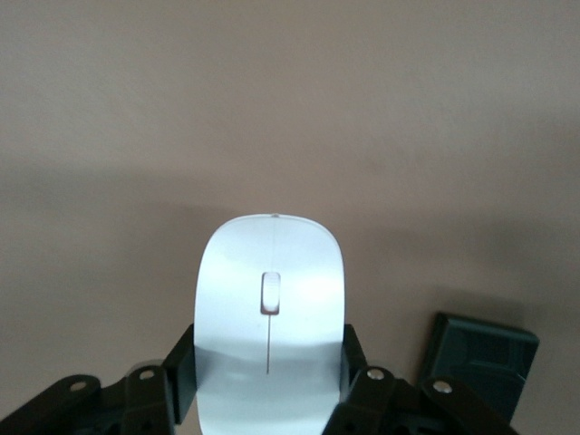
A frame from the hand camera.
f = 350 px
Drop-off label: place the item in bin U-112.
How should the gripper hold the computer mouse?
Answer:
Gently by its sides, without pressing the buttons
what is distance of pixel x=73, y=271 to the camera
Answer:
235 mm
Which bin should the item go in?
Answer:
Bin U-112
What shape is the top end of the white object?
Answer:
Rounded, like an arch
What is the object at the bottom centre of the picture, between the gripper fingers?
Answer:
It is a white computer mouse with a scroll wheel.
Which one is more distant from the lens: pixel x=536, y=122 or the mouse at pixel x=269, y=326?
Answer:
pixel x=536, y=122
